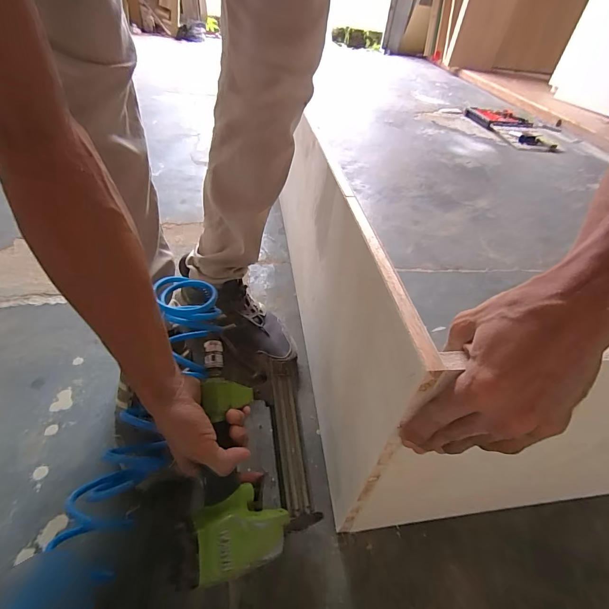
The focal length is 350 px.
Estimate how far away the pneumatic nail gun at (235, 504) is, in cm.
42.2
